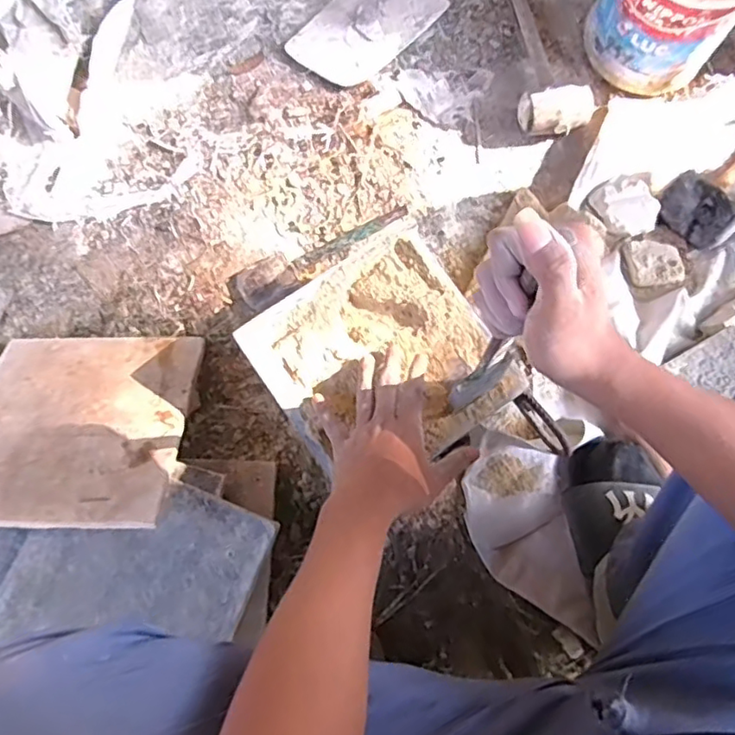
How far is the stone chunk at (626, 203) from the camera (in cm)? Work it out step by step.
Edges: (583, 207), (660, 207)
Physical size ≈ 10.3 cm
Size in pixels = 660 - 583 = 77 px
Focal length ≈ 590 px
Distance from the camera = focal length * physical size / size in pixels = 590 * 10.3 / 77 = 78.9 cm
